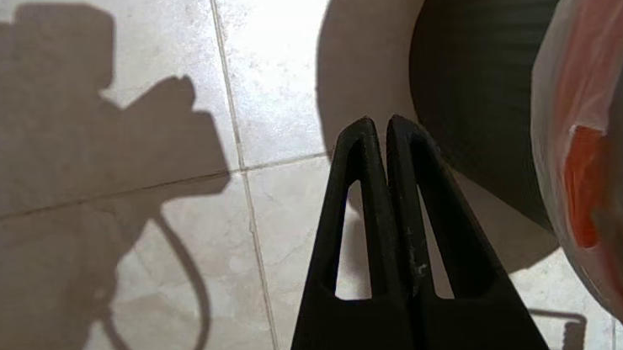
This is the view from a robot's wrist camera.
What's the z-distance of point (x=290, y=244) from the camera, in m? 0.398 metres
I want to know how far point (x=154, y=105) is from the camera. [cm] 35.2 centimetres
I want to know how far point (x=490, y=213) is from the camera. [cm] 43.2 centimetres
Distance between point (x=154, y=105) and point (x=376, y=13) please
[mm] 160 millimetres
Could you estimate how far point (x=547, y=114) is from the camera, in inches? 7.1 inches
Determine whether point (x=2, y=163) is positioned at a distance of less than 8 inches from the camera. no
